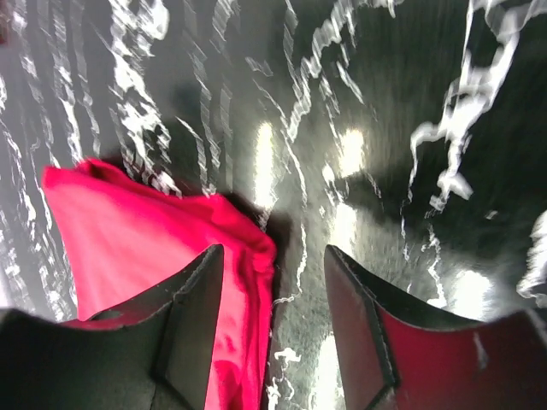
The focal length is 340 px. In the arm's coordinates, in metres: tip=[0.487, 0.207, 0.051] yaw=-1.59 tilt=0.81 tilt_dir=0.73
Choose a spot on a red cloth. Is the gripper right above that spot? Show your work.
Red cloth: pixel (130, 235)
Going straight down, the gripper lands at: (319, 224)
Offset right in the image ~ -0.137 m
Offset up in the image ~ -0.028 m
Image right, in the arm's axes = (cos(yaw), sin(yaw)) = (cos(-1.59), sin(-1.59)) = (-0.019, -1.000)
Image up, in the arm's axes = (-sin(yaw), cos(yaw)) = (1.000, -0.019)
Move = offset right * image right + offset up * image up = -0.137 * (-0.019, -1.000) + (-0.028) * (1.000, -0.019) = (-0.025, 0.138) m
Goal = tip + move = (0.487, 0.207) + (-0.025, 0.138) = (0.462, 0.345) m
Distance to move = sqrt((-0.025)**2 + 0.138**2) = 0.140 m
Lined up (within 0.02 m)? 0.140 >= 0.02, so no
